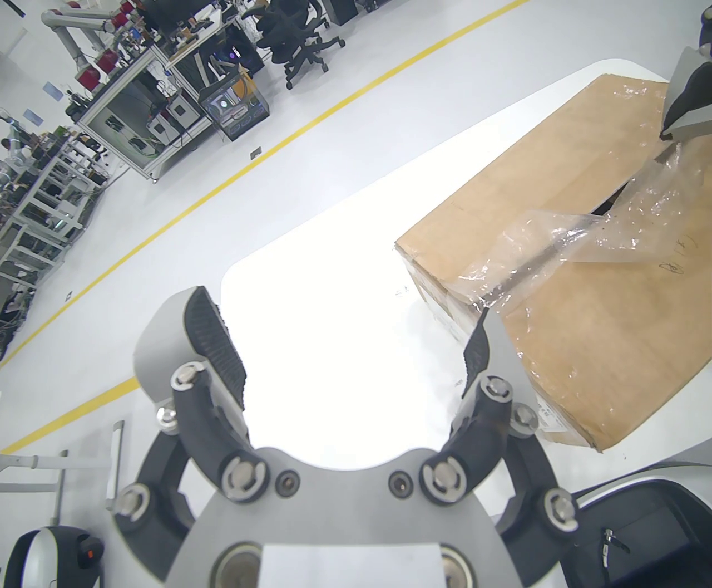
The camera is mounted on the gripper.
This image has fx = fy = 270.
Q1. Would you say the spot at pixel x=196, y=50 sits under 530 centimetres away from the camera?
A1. yep

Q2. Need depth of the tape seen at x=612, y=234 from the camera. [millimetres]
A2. It's about 202 millimetres away.

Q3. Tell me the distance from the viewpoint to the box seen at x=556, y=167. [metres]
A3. 0.245 metres or so.

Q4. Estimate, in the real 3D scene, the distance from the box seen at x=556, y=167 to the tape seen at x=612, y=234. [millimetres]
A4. About 87 millimetres, straight-line.

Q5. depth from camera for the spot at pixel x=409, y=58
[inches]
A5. About 74.8 inches.

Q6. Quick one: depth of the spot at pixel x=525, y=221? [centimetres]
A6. About 23.4 centimetres.

